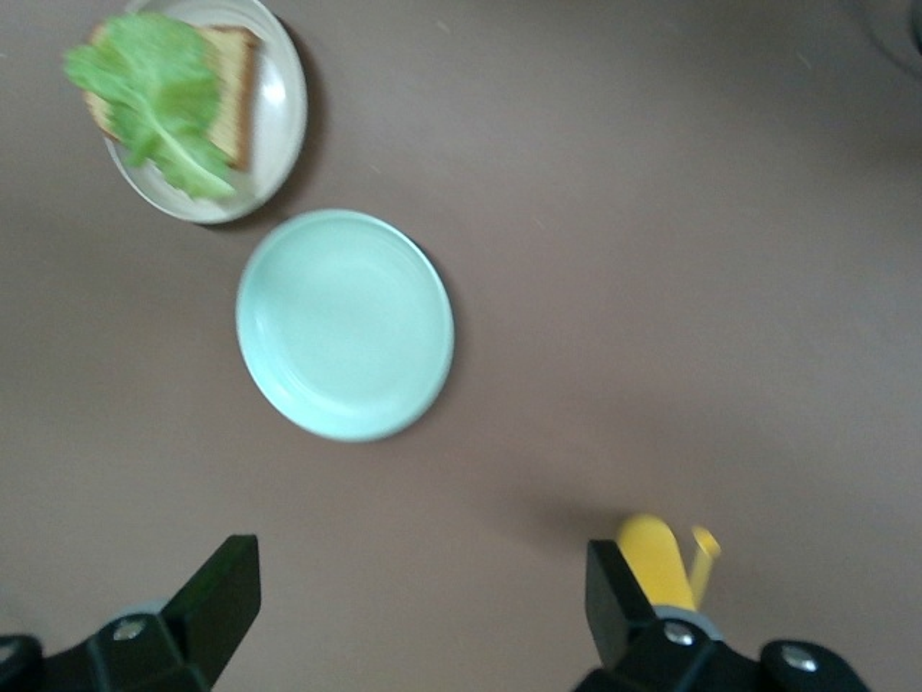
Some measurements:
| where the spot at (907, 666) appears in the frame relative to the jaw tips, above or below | below |
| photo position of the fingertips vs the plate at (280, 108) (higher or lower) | lower |
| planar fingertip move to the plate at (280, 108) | 14 centimeters to the left / 23 centimeters up |
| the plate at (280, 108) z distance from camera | 48 centimeters |
